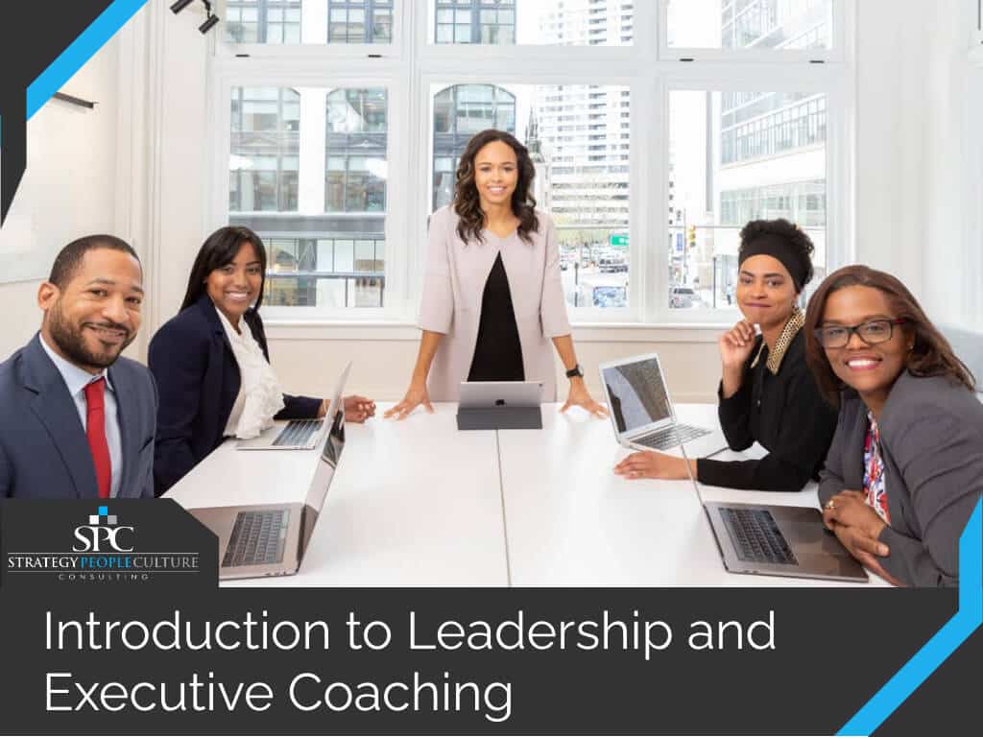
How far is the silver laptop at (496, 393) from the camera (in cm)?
287.5
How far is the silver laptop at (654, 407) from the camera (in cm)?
253.5
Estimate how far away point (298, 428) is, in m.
2.492
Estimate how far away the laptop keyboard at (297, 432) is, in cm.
255.7
